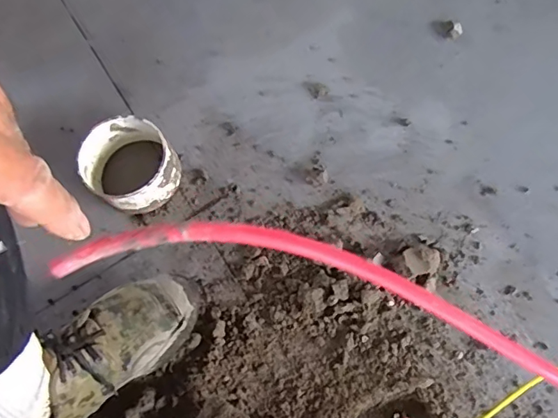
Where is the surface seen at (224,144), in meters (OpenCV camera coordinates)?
(-0.074, -0.089, 0.678)

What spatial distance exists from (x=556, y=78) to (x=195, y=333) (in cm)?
59.0

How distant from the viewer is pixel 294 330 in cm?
58.9

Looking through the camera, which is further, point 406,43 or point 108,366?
point 406,43

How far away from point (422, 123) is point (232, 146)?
259 millimetres

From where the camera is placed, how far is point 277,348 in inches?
23.08

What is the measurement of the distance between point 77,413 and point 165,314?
0.430 ft

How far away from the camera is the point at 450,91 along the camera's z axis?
0.673 metres

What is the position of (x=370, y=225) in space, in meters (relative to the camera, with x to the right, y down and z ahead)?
(0.117, 0.022, 0.626)

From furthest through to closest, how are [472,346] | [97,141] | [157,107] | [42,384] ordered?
1. [157,107]
2. [97,141]
3. [472,346]
4. [42,384]

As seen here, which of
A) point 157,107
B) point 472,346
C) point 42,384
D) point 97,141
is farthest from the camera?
point 157,107

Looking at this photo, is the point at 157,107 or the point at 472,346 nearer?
the point at 472,346

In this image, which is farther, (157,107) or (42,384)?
(157,107)

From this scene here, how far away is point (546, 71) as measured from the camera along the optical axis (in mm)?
674

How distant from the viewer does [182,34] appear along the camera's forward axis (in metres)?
0.742

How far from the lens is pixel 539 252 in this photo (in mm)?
600

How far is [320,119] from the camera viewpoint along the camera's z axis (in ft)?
2.213

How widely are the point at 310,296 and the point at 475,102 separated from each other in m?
0.351

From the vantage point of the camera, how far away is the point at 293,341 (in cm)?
58.8

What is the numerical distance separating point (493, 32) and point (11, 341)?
2.305ft

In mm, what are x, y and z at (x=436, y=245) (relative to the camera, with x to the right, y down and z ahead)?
(197, 45, 611)

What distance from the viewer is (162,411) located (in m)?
0.563

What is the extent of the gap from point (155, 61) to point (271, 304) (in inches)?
15.43
